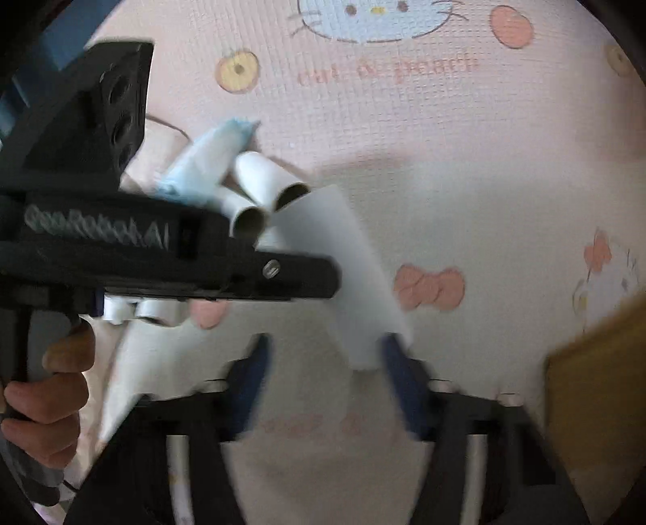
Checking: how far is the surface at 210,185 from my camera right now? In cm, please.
Roughly 22.7 centimeters.

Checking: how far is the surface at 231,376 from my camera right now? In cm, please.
Roughly 7.5 centimeters.

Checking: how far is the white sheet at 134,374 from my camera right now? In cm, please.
Roughly 19.9 centimeters.

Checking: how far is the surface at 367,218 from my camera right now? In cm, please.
Roughly 19.0 centimeters.

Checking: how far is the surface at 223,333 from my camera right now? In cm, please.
Roughly 19.0 centimeters.

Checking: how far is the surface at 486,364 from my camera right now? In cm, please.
Roughly 11.7 centimeters.

